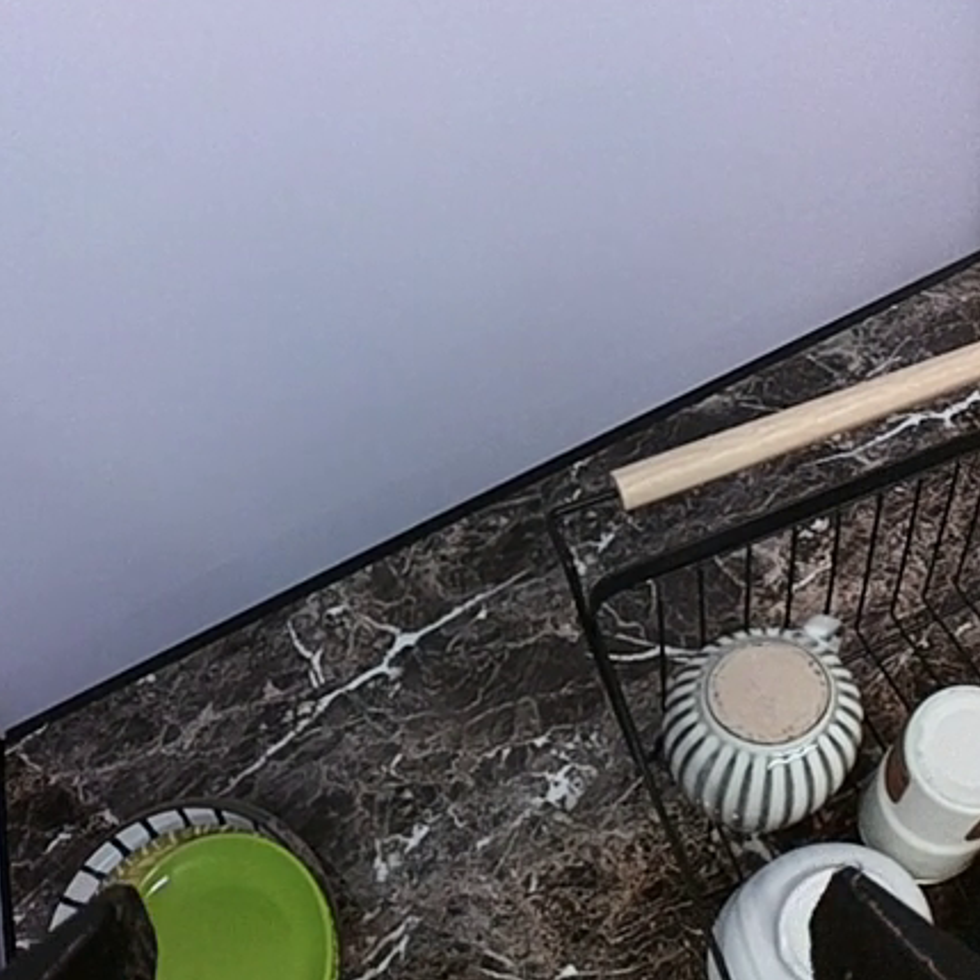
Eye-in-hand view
Horizontally, the green plate near 236,903 is offset from the gripper to the left.
Relative to the gripper, the wooden rod handle near 656,478 is on the right.
The approach depth from the fingertips to the wooden rod handle near 656,478 is about twenty-four centimetres.
In the photo, the cup near 951,782 is found to the right of the gripper.
